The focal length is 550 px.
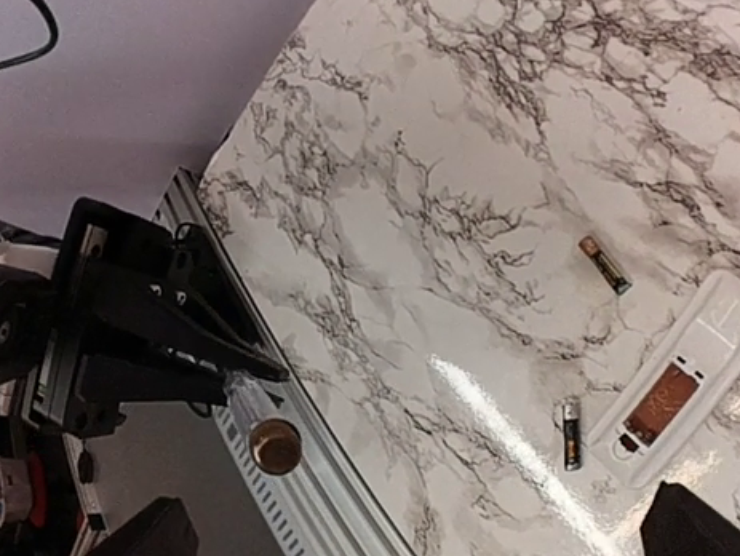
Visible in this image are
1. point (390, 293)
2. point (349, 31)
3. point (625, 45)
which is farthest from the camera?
point (349, 31)

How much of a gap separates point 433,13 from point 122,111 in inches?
16.33

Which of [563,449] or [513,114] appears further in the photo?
[513,114]

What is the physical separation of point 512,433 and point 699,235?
174 millimetres

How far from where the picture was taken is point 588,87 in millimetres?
348

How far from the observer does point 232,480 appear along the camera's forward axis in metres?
0.532

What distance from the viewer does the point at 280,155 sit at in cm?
57.0

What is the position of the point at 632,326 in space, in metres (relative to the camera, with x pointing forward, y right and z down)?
(0.306, 0.157, 0.031)

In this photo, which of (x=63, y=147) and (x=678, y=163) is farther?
(x=63, y=147)

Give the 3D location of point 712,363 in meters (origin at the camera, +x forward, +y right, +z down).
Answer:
(0.253, 0.181, 0.048)

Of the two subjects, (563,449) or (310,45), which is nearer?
(563,449)

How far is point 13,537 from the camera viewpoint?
229.4 cm

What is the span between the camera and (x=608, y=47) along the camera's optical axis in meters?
0.341

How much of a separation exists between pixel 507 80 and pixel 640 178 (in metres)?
0.136

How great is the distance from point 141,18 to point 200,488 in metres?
0.543

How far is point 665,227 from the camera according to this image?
0.986 feet

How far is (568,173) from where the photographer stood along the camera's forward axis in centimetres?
35.0

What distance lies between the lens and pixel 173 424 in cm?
62.4

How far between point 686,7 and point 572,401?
280 millimetres

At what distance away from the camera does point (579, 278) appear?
1.099 ft

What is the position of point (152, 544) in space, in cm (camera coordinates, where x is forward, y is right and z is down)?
(8.1, -3.7, 4.5)

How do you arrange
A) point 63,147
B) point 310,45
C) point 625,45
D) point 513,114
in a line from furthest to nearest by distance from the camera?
point 63,147, point 310,45, point 513,114, point 625,45

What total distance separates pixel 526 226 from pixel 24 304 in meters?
0.308
